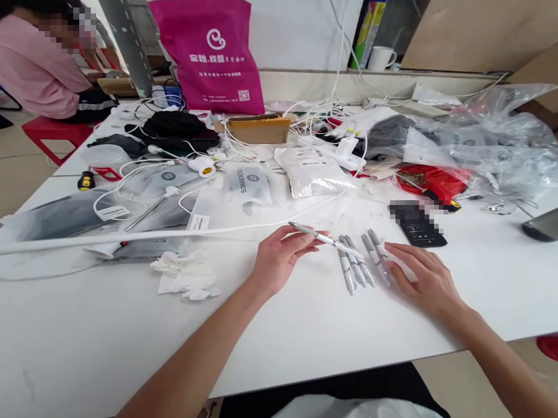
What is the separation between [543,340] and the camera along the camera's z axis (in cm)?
97.0

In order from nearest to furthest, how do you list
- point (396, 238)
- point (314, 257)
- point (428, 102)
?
1. point (314, 257)
2. point (396, 238)
3. point (428, 102)

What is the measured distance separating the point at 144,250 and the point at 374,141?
664 mm

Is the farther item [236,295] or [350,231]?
[350,231]

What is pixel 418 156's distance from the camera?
0.568 metres

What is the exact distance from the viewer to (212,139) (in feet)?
2.255

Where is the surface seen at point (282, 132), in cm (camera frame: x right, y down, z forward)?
(1.5, -32.0, 70.7)

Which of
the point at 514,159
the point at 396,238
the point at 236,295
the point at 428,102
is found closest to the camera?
the point at 236,295

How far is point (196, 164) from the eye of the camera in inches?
22.74

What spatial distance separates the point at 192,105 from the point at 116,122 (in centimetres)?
27.4

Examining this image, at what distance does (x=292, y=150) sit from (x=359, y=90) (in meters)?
0.706

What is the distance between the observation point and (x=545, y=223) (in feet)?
1.550

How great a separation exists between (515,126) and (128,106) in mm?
1289

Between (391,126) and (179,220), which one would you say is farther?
(391,126)

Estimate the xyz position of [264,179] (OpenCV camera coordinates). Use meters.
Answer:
(-0.033, -0.097, 0.552)

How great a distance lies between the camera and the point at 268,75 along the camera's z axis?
90.0 centimetres

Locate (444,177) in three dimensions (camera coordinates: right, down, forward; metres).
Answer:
(0.430, -0.106, 0.518)

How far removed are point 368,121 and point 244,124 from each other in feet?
1.333

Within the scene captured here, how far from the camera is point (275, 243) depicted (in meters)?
0.355

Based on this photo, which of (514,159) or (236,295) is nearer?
(236,295)

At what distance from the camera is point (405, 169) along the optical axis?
0.602m

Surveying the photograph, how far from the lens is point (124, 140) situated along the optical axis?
26.16 inches

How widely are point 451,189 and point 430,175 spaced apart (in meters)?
0.077
